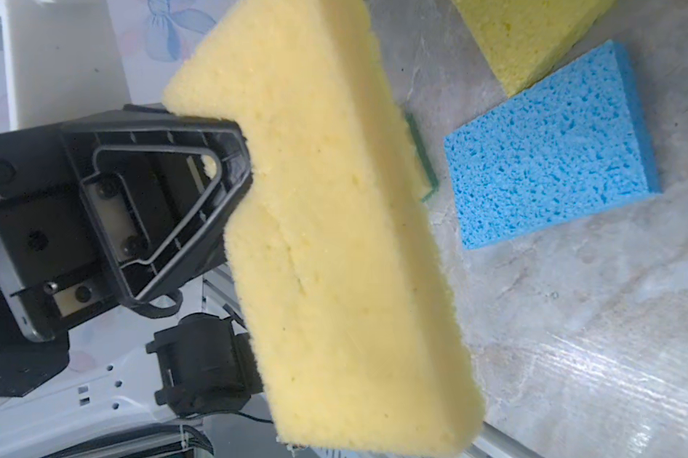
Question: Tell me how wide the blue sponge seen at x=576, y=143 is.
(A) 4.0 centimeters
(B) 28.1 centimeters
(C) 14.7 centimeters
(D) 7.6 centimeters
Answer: (D) 7.6 centimeters

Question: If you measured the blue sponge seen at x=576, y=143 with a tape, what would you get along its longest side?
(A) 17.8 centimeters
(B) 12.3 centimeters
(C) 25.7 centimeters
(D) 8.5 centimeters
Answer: (B) 12.3 centimeters

